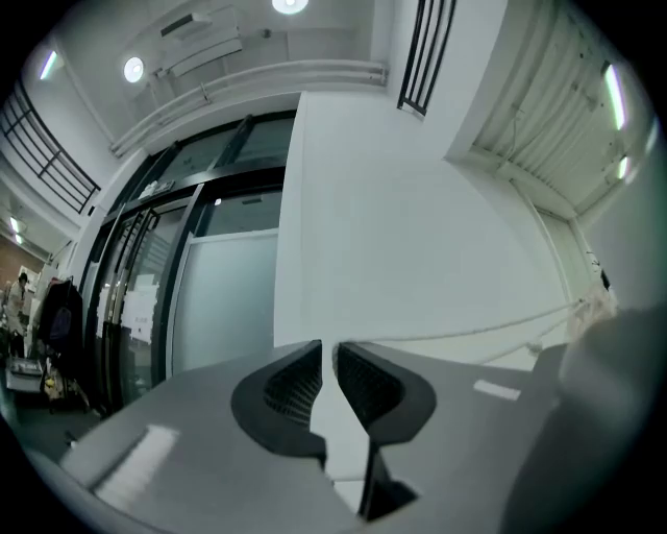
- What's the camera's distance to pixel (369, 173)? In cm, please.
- 81.5 cm.
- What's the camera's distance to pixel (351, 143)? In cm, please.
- 96.4 cm.
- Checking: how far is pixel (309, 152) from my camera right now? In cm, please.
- 89.9 cm.
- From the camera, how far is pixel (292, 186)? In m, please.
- 0.747 m.
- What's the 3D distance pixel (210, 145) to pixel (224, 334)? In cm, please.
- 313.0 cm.
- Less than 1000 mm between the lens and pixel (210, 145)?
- No.
